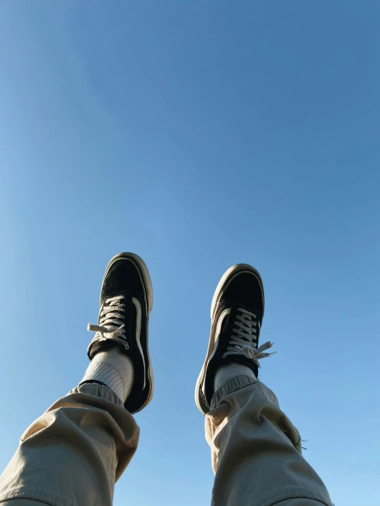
Relative to the camera, the white rubber sole @ (148, 302) sits at a depth of 91.7 cm.
The depth at the white shoelace @ (247, 337) is 84.7 cm.
The estimated depth of the white sock @ (112, 371) from the camera is 66.9 cm.
The black and white sneaker @ (126, 321) has a depth from the camera of 82.9 cm.
In this image, the depth of the spot at (226, 290) is roughly 91.8 cm.
From the viewpoint of this photo, the spot at (244, 318) is 88.3 cm away.
Looking through the camera, the spot at (256, 315) is about 91.2 cm away.
